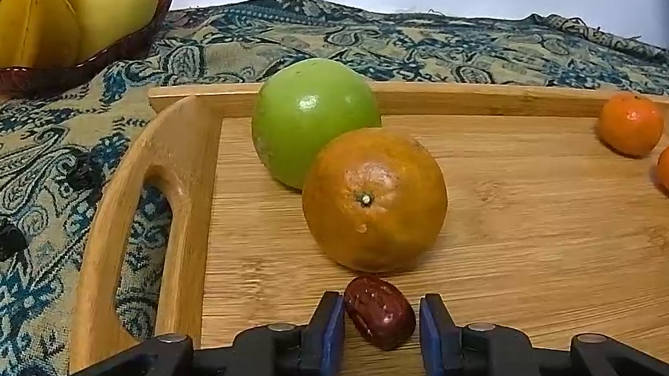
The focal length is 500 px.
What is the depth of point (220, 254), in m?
0.196
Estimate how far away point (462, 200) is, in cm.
24.0
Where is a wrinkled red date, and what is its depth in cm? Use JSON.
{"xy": [375, 304], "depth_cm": 16.4}
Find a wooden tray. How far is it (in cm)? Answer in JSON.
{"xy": [562, 237], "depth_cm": 22.5}
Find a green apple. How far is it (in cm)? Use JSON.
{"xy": [312, 101], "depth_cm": 20.6}
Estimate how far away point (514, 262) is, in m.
0.210
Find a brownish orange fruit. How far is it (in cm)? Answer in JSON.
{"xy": [375, 198], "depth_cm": 17.0}
